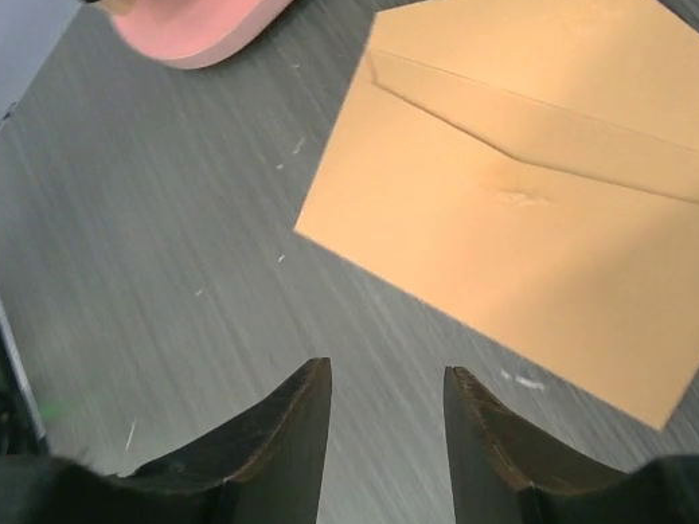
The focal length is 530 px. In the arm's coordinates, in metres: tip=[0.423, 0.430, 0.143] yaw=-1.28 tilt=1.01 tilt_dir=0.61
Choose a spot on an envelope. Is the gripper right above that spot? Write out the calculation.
Envelope: at (551, 163)
Going straight down, the gripper lands at: (499, 365)
Gap right in the picture ≈ 0.027 m
Gap up in the picture ≈ 0.094 m
Picture right, in the arm's axes = (cos(yaw), sin(yaw)) = (cos(-1.28), sin(-1.28)) = (0.287, -0.958)
Picture up, in the arm's axes = (-sin(yaw), cos(yaw)) = (0.958, 0.287)
Move = gap right × picture right + gap up × picture up = 0.027 × (0.287, -0.958) + 0.094 × (0.958, 0.287) = (0.098, 0.001) m
Goal = tip + move = (0.423, 0.430) + (0.098, 0.001) = (0.521, 0.431) m
Distance to move = √(0.098² + 0.001²) = 0.098 m
Lined up (within 0.02 m)? 0.098 ≥ 0.02, so no
